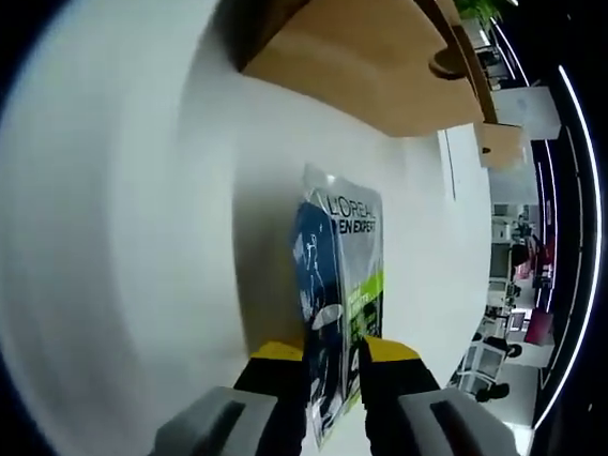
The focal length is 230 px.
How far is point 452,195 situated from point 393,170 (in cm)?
19.5

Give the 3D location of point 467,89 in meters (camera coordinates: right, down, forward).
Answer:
(0.098, -0.089, 0.092)

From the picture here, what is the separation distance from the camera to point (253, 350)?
0.363 feet

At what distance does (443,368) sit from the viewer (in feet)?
1.078

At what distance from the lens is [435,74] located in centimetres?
8.9

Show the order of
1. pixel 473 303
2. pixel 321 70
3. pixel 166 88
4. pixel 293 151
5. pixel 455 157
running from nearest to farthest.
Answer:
pixel 166 88
pixel 321 70
pixel 293 151
pixel 455 157
pixel 473 303

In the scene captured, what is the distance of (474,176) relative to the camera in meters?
0.452

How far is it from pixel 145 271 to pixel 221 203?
0.049m

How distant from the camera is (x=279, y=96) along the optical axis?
123 mm

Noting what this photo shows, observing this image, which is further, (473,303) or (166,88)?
(473,303)

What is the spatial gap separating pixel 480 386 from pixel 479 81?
316.1 cm

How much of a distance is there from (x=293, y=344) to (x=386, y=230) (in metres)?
0.128

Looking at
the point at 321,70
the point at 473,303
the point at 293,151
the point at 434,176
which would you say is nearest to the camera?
the point at 321,70

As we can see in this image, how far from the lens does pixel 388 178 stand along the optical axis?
0.616 ft

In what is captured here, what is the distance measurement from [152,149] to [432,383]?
0.151 meters

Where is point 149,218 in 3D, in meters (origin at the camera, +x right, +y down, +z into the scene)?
(-0.069, -0.005, 0.083)

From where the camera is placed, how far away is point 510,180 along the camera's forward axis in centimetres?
66.7

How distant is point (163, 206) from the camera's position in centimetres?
8.7

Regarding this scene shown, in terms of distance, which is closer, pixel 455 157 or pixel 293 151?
pixel 293 151

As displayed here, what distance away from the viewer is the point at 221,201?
104mm

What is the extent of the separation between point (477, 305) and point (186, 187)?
2.494ft

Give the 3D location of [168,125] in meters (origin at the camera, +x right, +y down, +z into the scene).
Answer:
(-0.066, -0.049, 0.086)

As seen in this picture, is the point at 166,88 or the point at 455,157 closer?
the point at 166,88
